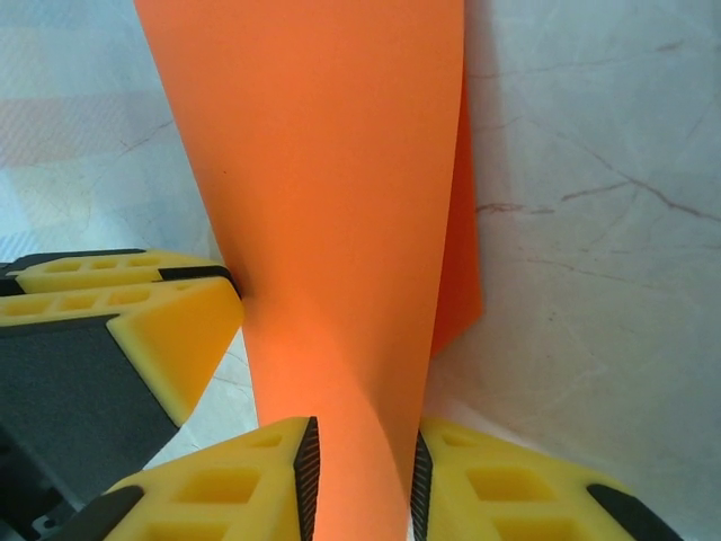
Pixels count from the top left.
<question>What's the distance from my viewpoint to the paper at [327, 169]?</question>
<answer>102 millimeters</answer>
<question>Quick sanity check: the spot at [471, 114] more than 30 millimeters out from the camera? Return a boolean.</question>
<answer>True</answer>
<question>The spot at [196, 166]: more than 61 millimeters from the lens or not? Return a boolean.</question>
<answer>True</answer>
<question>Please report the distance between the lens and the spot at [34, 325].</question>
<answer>100 millimeters</answer>
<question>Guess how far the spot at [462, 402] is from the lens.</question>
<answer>101 millimeters</answer>
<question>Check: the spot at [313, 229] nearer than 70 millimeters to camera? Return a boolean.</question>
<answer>False</answer>
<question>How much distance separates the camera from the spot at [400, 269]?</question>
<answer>98 millimeters</answer>
